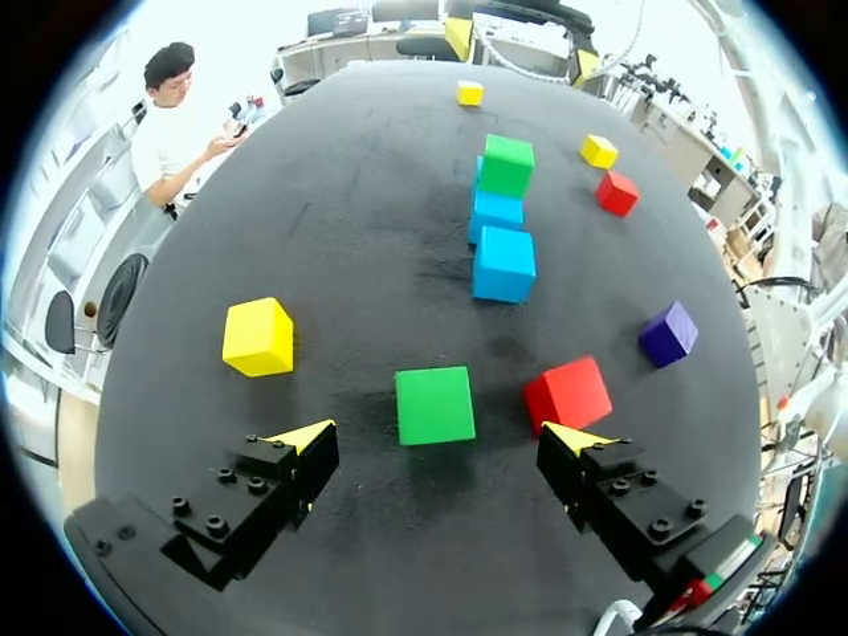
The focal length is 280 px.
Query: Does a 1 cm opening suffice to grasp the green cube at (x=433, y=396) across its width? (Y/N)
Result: N
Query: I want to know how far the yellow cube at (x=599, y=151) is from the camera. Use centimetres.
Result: ~23.4 cm
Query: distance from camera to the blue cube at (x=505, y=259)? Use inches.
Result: ~5.6 in
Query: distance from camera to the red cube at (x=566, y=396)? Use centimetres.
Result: ~11.2 cm
